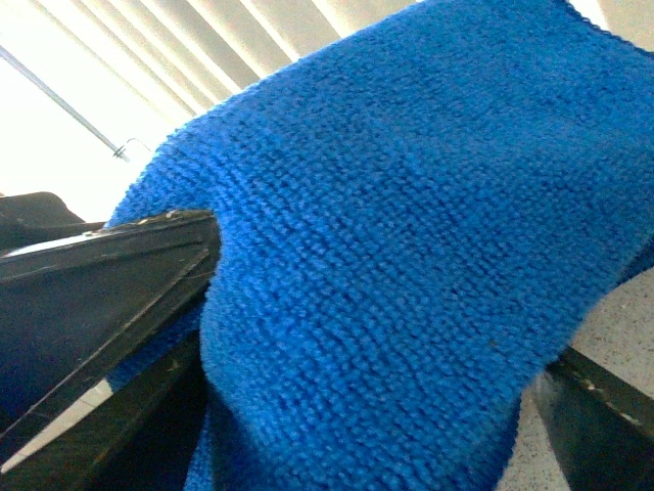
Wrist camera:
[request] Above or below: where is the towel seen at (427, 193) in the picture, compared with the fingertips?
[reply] Above
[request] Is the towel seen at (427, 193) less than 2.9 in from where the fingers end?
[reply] Yes
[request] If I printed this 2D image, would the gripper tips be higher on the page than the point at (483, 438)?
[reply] Yes
